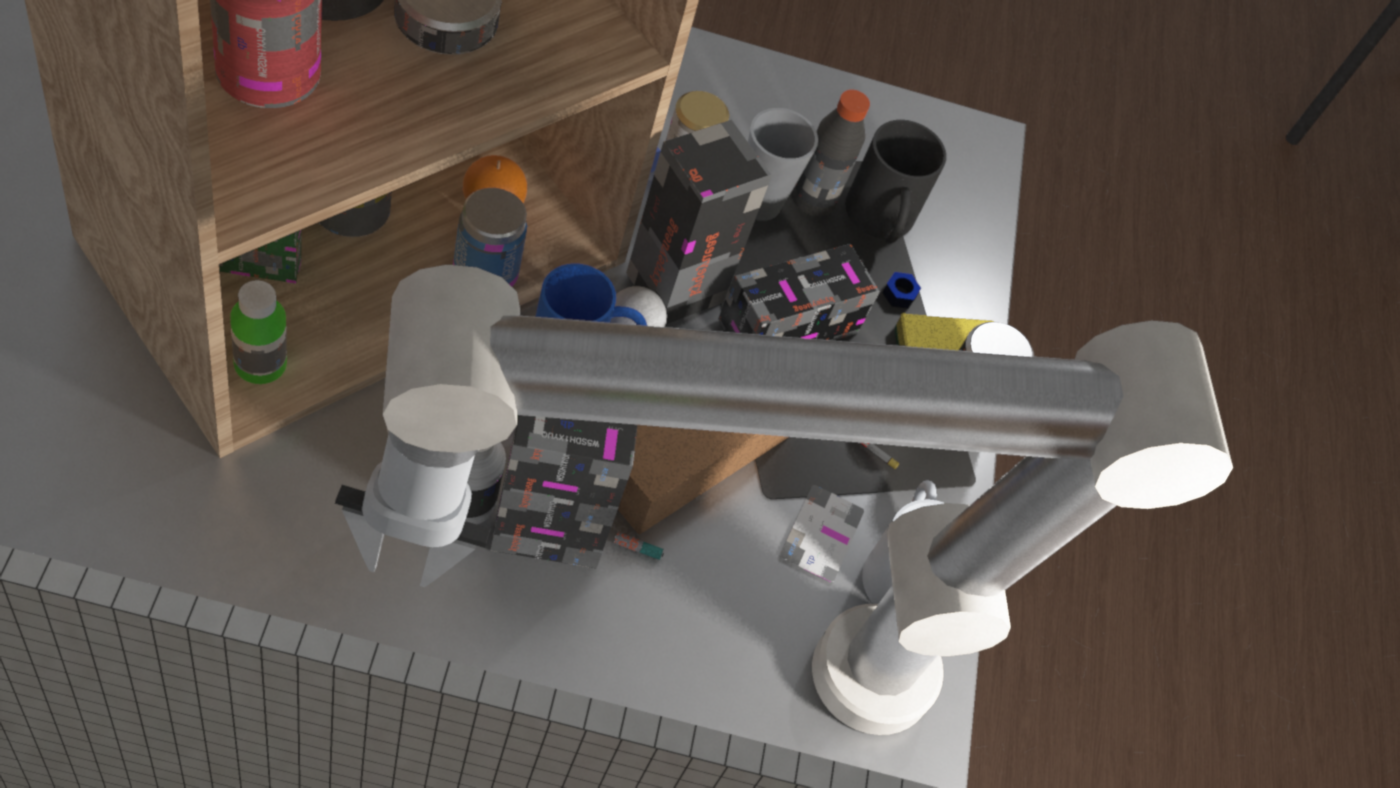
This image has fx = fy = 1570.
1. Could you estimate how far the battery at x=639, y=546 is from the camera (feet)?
4.5 ft
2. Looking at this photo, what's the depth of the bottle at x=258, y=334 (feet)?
4.3 ft
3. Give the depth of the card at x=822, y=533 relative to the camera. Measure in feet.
4.7 ft
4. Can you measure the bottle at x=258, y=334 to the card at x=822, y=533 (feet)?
1.7 ft
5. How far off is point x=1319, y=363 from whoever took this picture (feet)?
8.9 ft
